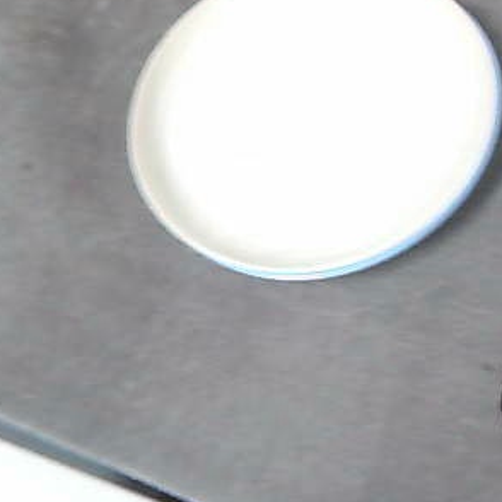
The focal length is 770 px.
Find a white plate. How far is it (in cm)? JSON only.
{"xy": [315, 120], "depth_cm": 45.2}
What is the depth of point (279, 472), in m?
0.381
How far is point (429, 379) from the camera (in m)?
0.375
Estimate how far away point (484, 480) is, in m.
0.348
